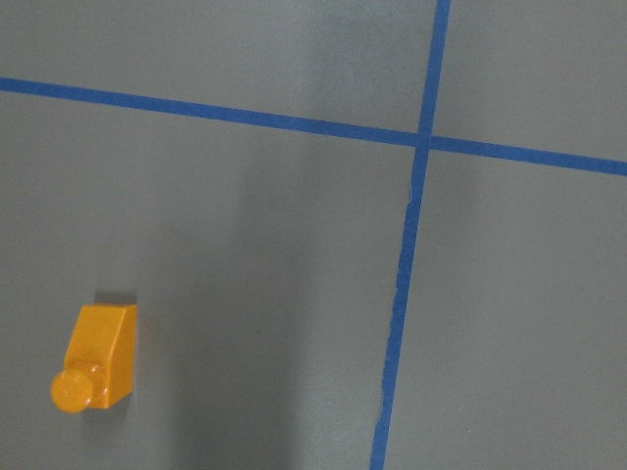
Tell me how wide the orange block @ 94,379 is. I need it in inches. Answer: 1.8 inches
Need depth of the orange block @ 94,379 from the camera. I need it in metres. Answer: 0.285 metres
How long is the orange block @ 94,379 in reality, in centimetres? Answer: 6.7 centimetres
